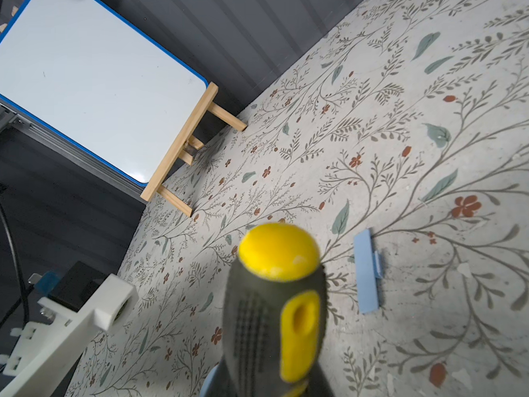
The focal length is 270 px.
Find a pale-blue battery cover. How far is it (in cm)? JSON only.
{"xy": [366, 277], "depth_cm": 20.0}
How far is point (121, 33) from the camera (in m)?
0.464
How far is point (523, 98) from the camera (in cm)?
18.4
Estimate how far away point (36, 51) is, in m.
0.437
